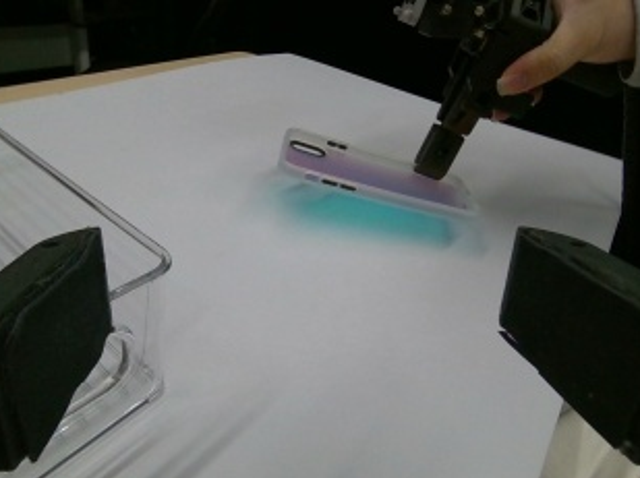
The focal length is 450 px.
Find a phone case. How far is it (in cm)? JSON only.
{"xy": [363, 174], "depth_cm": 32.8}
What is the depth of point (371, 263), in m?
0.304
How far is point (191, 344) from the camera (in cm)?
22.7
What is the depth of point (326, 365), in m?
0.229
